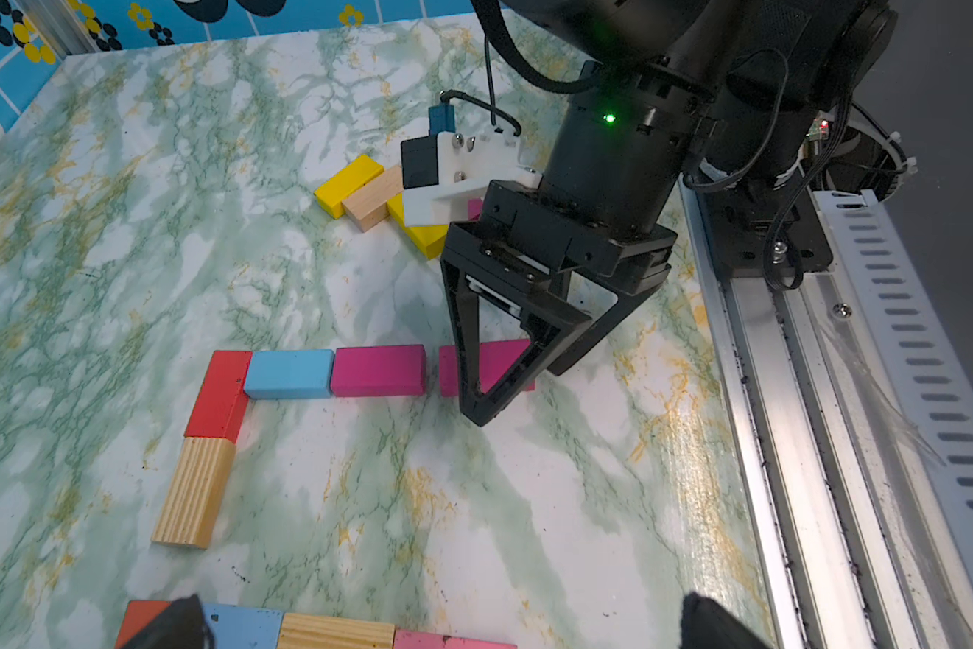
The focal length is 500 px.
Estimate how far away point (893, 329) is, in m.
0.300
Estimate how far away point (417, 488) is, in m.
0.295
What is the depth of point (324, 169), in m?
0.454
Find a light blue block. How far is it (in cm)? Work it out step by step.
Position in the image: (287, 373)
Endpoints: (247, 374), (331, 374)
Apparent size = 331 − 247 = 84 px
Actual size ≈ 5.9 cm
Depth = focal length × actual size ÷ apparent size = 500 × 5.9 ÷ 84 = 35.1 cm
